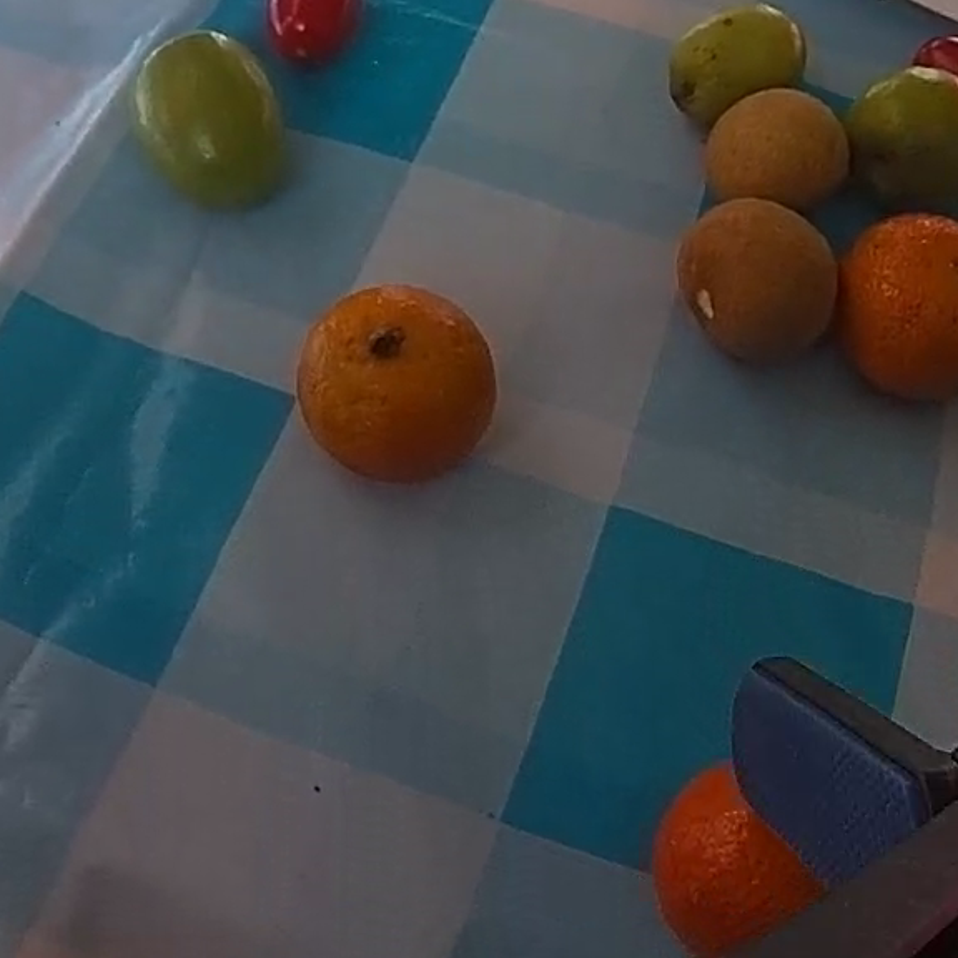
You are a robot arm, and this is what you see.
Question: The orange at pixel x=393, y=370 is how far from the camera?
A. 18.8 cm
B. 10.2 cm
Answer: A. 18.8 cm

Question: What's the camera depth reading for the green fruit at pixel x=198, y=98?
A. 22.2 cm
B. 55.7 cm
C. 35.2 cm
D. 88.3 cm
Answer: A. 22.2 cm

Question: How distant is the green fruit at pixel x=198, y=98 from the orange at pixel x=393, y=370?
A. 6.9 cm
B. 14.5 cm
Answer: A. 6.9 cm

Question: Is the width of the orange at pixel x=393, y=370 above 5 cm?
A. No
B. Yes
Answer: A. No

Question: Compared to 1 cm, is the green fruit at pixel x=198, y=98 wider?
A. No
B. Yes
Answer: B. Yes

